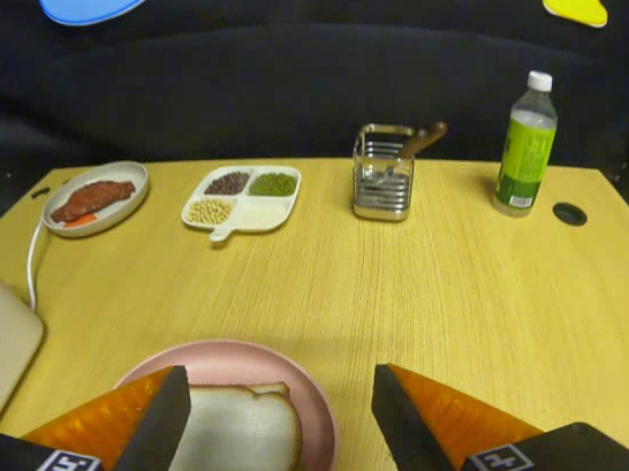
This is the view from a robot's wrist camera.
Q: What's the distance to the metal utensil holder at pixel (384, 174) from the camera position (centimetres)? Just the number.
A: 43.9
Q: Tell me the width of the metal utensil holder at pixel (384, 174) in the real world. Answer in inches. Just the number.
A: 2.9
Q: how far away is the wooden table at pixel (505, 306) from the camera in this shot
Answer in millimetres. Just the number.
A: 328
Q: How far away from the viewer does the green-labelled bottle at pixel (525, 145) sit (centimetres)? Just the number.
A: 37.1
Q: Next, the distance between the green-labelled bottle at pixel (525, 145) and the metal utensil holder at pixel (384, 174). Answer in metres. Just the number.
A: 0.183
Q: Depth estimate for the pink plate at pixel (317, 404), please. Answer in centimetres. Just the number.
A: 26.7
